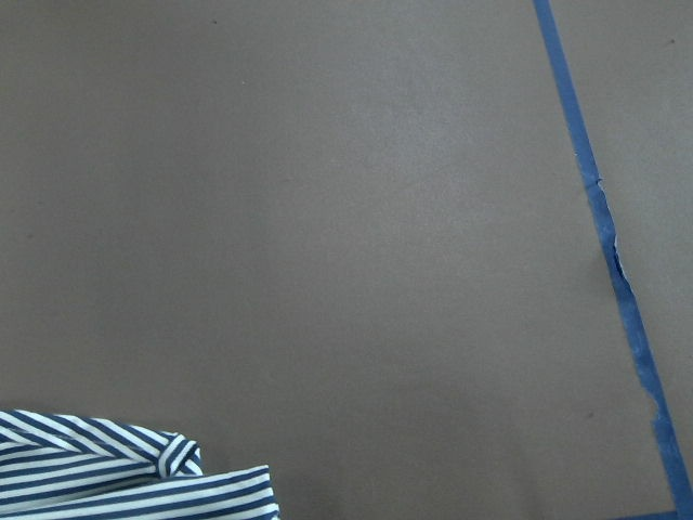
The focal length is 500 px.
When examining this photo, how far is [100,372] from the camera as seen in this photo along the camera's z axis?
0.871 feet

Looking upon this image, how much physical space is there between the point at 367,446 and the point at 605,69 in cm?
26.8

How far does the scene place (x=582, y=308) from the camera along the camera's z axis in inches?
10.54

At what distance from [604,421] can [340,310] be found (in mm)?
145

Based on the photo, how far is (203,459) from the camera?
0.250m

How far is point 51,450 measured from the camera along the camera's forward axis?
249mm

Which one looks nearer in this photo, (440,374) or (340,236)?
(440,374)

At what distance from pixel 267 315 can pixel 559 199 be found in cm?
17.7

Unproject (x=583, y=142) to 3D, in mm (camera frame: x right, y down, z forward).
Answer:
(140, -69, 298)

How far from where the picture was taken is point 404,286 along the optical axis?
274mm

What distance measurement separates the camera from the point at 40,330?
27.3 cm

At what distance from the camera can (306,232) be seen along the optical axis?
0.285 m

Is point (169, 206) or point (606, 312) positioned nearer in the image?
point (606, 312)

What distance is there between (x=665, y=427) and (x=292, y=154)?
0.809 feet

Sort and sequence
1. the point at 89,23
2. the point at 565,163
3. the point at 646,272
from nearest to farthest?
the point at 646,272
the point at 565,163
the point at 89,23

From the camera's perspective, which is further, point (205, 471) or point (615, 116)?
point (615, 116)

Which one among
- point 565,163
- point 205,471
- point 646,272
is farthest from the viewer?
point 565,163

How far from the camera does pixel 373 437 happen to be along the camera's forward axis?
0.251m

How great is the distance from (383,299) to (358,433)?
70mm

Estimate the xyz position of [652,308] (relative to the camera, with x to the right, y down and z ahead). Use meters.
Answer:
(0.162, 0.027, 0.267)

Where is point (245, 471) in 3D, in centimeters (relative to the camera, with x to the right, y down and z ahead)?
(-5.0, 10.4, 24.3)

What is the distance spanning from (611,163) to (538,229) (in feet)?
0.204

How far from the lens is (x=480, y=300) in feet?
0.889
